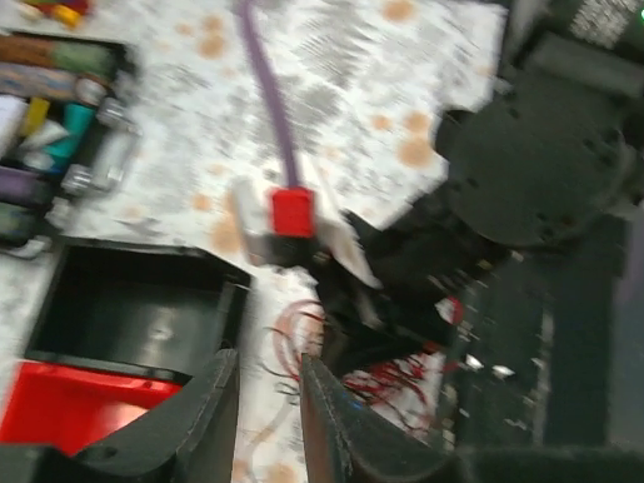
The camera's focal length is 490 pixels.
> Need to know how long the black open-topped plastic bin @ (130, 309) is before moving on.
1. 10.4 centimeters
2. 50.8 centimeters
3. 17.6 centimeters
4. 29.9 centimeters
3
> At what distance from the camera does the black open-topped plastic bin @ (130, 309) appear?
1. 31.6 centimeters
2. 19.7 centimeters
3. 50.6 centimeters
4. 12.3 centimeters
3
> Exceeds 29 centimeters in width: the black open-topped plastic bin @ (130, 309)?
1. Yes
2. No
2
